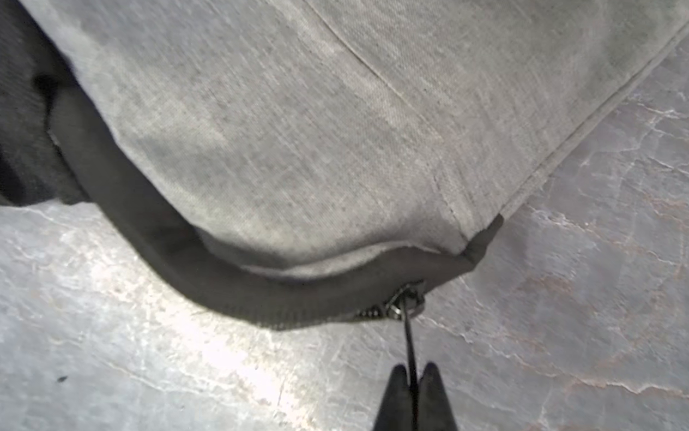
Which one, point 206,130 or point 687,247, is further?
point 687,247

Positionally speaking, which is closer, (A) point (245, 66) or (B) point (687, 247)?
(A) point (245, 66)

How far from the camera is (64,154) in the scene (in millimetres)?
110

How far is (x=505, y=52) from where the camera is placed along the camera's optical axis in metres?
0.098

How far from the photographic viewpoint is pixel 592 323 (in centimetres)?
15.2

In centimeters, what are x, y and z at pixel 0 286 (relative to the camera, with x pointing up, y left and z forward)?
(-2.4, 13.1, 17.0)

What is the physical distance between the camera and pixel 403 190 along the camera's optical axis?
0.319 ft

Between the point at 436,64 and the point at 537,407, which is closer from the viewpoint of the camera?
the point at 436,64

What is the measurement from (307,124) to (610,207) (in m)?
0.144

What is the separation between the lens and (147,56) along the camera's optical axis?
102mm

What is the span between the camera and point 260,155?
0.325ft

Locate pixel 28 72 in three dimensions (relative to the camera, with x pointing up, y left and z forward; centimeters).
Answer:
(3.6, 8.2, 10.9)

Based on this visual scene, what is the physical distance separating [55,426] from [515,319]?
18.7cm

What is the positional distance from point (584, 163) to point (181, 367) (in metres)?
0.192

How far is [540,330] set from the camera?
0.502 ft

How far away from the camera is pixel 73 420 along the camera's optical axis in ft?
0.548

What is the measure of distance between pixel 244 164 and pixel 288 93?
0.069 ft

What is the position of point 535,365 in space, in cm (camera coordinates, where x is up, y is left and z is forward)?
(-6.1, -8.4, 15.3)

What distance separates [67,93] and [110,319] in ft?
0.297

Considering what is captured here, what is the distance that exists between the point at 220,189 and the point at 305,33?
4.5 cm

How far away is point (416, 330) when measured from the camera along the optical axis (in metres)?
0.157
